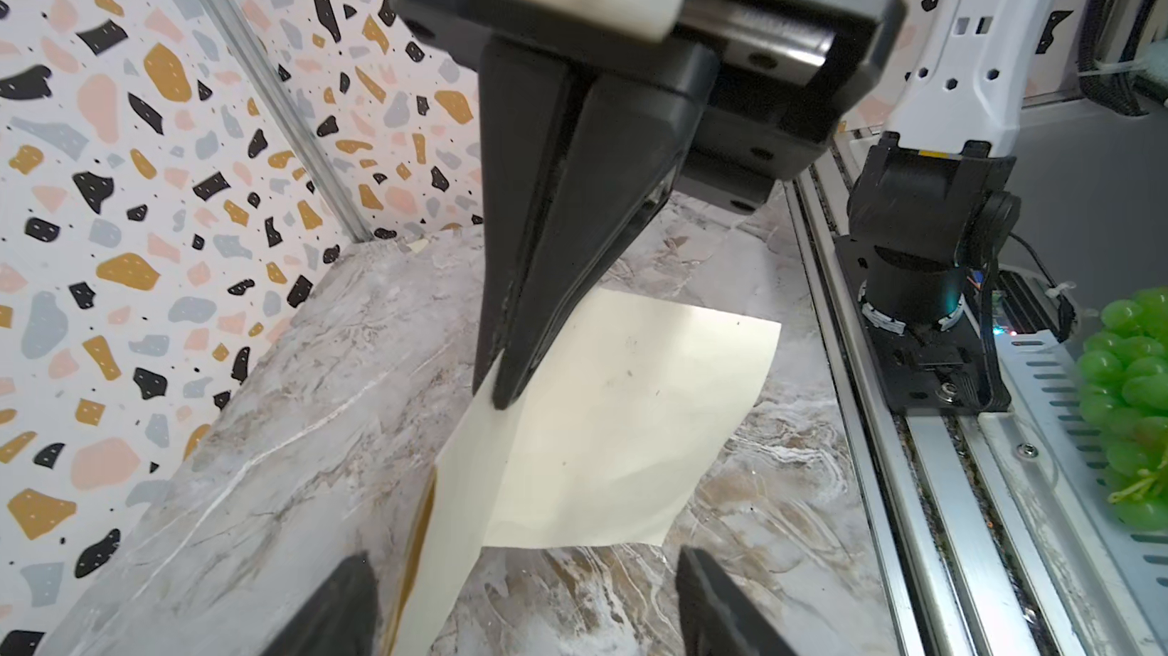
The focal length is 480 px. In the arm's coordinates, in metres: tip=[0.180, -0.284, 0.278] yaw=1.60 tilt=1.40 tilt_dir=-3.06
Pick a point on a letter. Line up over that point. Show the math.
Letter: at (622, 423)
Where the gripper would land: below the image
Gap right in the image ~ 0.021 m
Gap up in the image ~ 0.084 m
Image right, in the arm's axes = (cos(yaw), sin(yaw)) = (cos(1.60), sin(1.60)) = (-0.029, 1.000)
Image up, in the arm's axes = (-sin(yaw), cos(yaw)) = (-1.000, -0.029)
Move = gap right * image right + gap up * image up = 0.021 * (-0.029, 1.000) + 0.084 * (-1.000, -0.029) = (-0.085, 0.019) m
New position = tip + move = (0.180, -0.284) + (-0.085, 0.019) = (0.095, -0.265) m
Distance to move = sqrt((-0.085)**2 + 0.019**2) = 0.087 m
Lined up already (within 0.02 m)? 0.087 >= 0.02, so no
